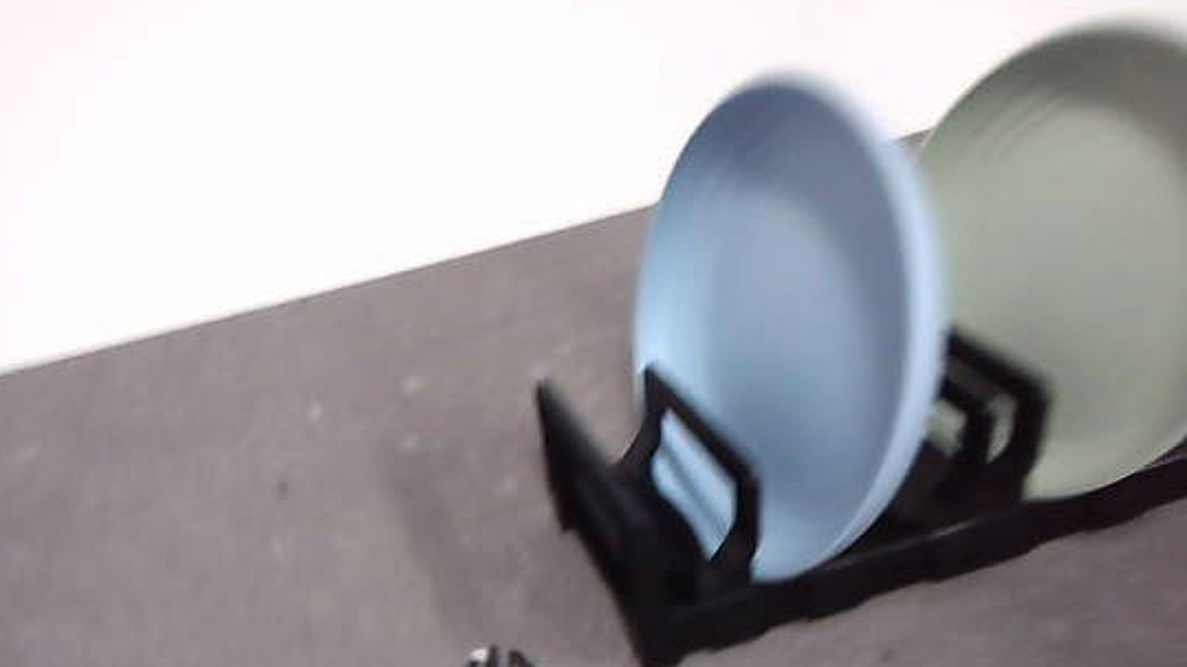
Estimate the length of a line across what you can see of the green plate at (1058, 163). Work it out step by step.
Physical size ≈ 18.9 cm
Edge pixels: (1053, 38), (1053, 496)
Size in pixels = 496 − 38 = 458 px
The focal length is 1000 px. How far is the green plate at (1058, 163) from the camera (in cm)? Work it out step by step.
Distance from the camera = focal length × physical size ÷ size in pixels = 1000 × 18.9 ÷ 458 = 41.3 cm
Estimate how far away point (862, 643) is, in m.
0.391
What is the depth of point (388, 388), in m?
0.622
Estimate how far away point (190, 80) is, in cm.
67.9
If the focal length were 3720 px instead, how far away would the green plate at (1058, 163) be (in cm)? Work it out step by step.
Distance from the camera = focal length × physical size ÷ size in pixels = 3720 × 18.9 ÷ 458 = 153.5 cm
